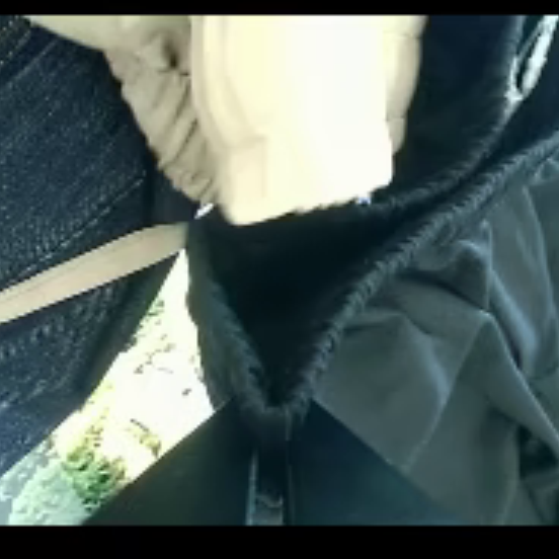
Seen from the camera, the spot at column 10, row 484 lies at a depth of 246 millimeters.
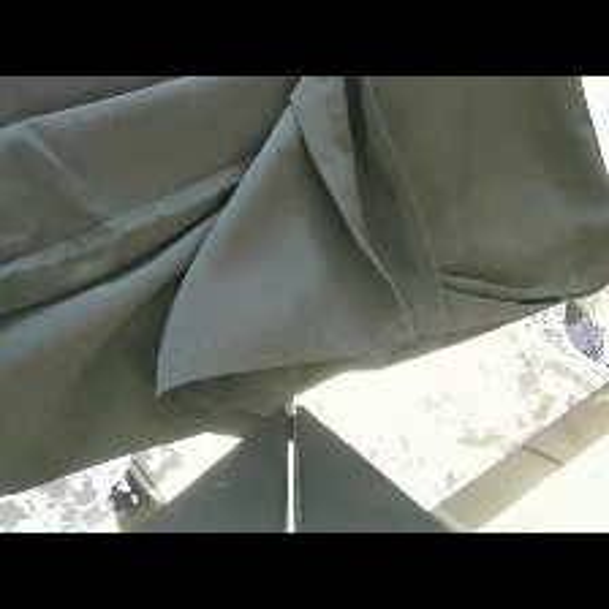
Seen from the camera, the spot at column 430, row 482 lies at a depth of 432 millimeters.
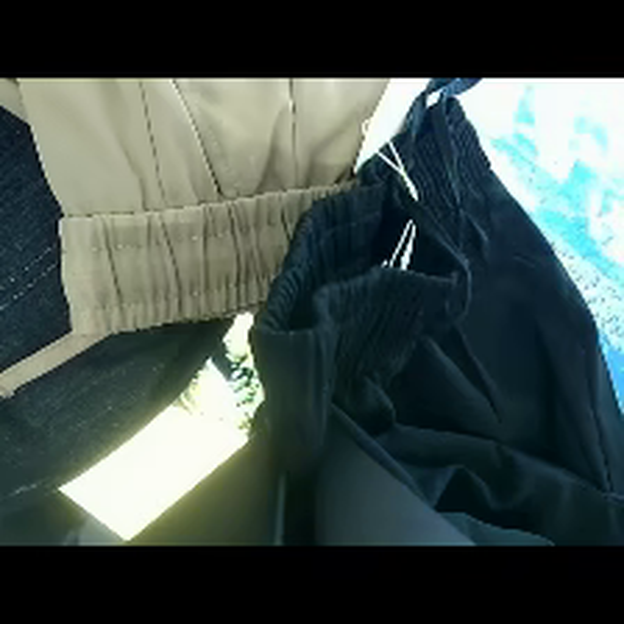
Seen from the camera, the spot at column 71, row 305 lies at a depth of 301 millimeters.
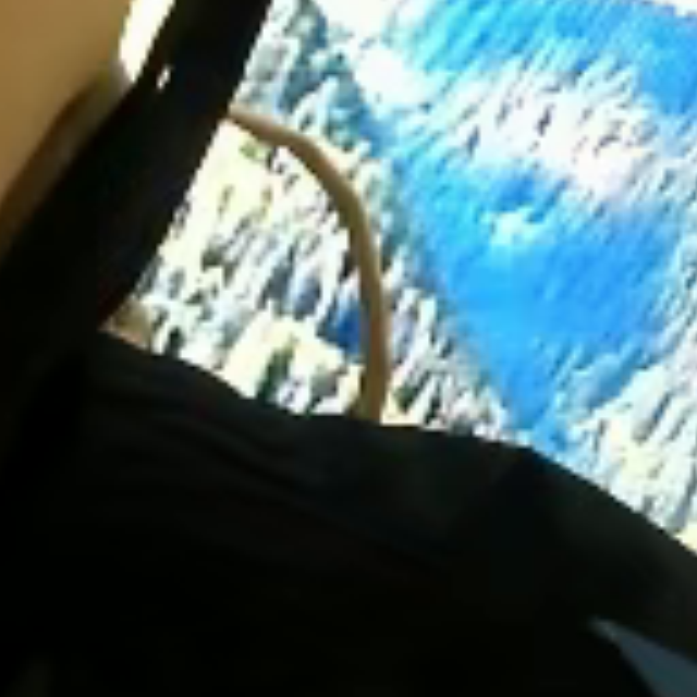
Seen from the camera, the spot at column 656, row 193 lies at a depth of 272 millimeters.
